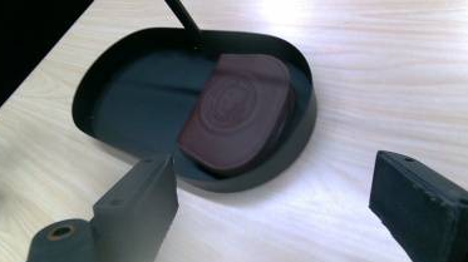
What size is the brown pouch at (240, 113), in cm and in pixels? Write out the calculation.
Actual span ≈ 10.8 cm
Edges: (211, 170), (271, 57)
Span in pixels = √((271 − 211)² + (170 − 57)²) = 128 px
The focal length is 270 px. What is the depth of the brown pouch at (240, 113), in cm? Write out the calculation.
Depth = focal length × actual span / span in pixels = 270 × 10.8 / 128 = 22.8 cm
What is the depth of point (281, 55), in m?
0.265
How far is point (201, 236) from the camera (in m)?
0.219
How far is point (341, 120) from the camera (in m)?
0.222
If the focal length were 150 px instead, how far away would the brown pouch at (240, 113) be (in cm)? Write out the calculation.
Depth = focal length × actual span / span in pixels = 150 × 10.8 / 128 = 12.7 cm
